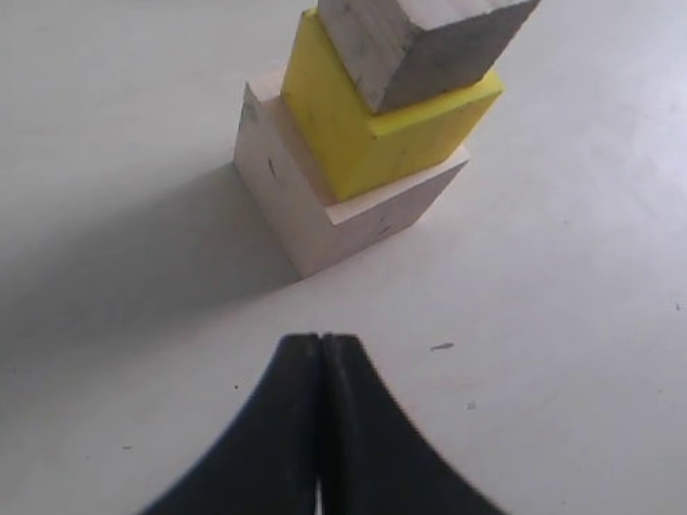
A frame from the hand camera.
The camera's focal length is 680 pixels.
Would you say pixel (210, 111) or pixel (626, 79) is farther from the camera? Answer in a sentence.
When pixel (210, 111) and pixel (626, 79) are compared by camera distance, the farther is pixel (626, 79).
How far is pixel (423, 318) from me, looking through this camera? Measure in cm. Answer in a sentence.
Along the camera's viewing axis, pixel (423, 318) is 37.2 centimetres out.
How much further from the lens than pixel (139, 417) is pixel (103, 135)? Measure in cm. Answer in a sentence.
Relative to pixel (139, 417), pixel (103, 135) is further back by 4.9 centimetres.
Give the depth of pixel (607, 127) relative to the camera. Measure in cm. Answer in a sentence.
The range from the camera to pixel (607, 127) is 45.0 centimetres.
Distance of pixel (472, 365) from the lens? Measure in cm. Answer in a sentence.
Relative to the camera, pixel (472, 365) sits at a depth of 36.8 centimetres.
